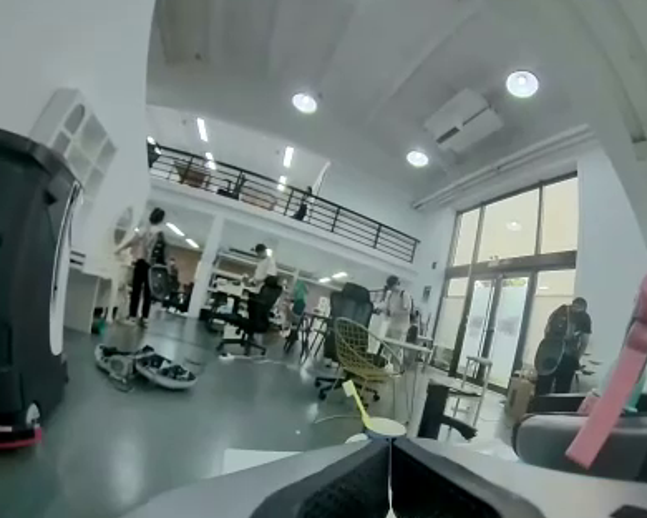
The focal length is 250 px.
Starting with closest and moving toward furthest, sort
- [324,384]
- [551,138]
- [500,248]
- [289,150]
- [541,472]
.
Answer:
[541,472] < [324,384] < [551,138] < [500,248] < [289,150]

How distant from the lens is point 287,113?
5.323 metres

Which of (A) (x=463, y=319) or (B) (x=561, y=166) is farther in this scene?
(A) (x=463, y=319)

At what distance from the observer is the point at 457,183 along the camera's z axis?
514.5cm

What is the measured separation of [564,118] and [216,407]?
19.869 ft

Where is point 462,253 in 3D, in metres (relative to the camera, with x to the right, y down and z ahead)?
(3.292, -0.249, 5.492)

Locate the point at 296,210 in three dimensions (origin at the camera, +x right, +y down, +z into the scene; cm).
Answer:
(-65.8, -116.3, 619.2)

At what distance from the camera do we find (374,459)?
0.072 metres

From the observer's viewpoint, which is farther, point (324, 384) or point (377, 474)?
point (324, 384)

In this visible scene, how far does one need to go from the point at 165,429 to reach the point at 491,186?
618.2 centimetres

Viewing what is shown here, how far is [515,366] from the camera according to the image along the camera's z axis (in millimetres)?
3211

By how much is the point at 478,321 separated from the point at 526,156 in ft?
11.193

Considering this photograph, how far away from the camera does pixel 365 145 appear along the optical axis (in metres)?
5.838

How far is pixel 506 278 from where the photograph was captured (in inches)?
159.87

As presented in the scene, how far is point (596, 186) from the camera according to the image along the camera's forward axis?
8.375 feet

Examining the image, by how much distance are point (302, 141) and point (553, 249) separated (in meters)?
5.590

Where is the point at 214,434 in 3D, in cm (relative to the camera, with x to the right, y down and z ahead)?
(-62.5, 87.4, 112.0)

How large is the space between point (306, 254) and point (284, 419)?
4670 mm

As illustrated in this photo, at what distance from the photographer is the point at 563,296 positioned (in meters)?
2.851

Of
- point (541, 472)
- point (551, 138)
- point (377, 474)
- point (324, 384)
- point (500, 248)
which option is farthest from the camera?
point (500, 248)

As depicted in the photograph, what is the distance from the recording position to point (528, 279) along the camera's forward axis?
357.9 cm

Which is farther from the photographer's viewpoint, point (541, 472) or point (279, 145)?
point (279, 145)

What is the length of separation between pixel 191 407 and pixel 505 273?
523.8 cm
